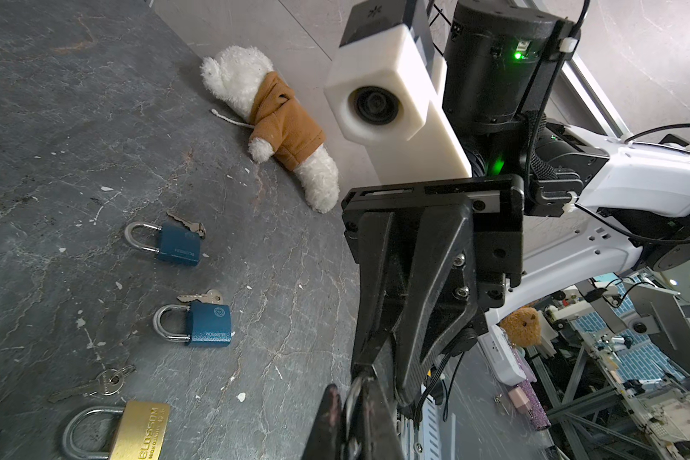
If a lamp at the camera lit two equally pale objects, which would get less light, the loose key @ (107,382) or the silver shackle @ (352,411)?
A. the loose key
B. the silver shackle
A. the loose key

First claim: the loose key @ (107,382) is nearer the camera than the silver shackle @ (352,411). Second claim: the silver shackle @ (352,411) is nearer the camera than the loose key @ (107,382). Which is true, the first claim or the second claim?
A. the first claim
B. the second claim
B. the second claim

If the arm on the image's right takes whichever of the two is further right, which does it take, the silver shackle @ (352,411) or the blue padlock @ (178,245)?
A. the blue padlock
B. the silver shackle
B. the silver shackle

